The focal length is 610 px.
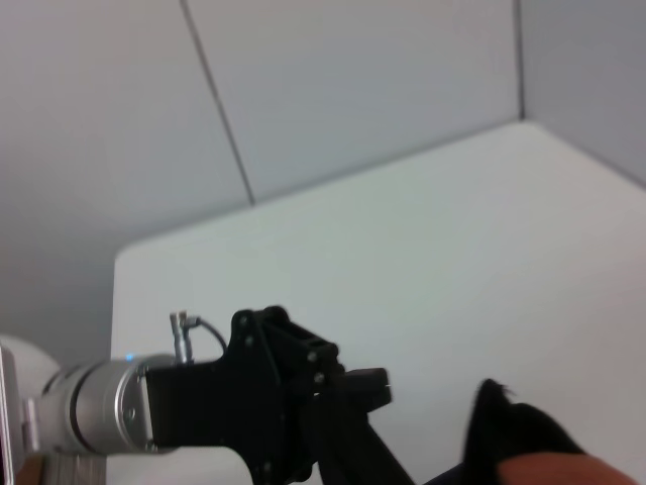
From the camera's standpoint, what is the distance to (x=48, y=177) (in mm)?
751

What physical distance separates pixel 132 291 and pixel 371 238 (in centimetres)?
28.3

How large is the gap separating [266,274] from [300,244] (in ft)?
0.201

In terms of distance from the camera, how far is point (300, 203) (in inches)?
31.45

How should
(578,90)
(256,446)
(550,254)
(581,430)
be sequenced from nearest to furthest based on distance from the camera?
1. (256,446)
2. (581,430)
3. (550,254)
4. (578,90)

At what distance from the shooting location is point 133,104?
28.84 inches

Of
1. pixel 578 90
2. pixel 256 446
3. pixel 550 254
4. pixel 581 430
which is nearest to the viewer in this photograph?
pixel 256 446

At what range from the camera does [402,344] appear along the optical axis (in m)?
0.554

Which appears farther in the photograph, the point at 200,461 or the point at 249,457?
the point at 200,461

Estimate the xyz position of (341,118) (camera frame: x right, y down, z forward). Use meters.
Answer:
(0.016, -0.166, 0.812)

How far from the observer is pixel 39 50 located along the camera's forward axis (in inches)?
26.66

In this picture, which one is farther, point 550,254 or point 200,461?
point 550,254

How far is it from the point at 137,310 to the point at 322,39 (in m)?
0.391

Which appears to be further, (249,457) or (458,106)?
(458,106)

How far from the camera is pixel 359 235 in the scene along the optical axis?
70.9cm

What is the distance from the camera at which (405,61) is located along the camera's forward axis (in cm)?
79.6

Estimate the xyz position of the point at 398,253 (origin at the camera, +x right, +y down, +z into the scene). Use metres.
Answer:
(0.075, 0.010, 0.668)

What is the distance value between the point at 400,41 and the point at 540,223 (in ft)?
0.980

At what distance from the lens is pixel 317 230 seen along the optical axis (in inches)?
29.01

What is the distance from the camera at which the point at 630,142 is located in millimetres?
693

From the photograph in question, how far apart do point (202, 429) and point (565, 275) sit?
0.403 meters

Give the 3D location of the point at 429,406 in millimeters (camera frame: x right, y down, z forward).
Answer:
(80, 131, 492)

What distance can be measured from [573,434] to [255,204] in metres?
0.517
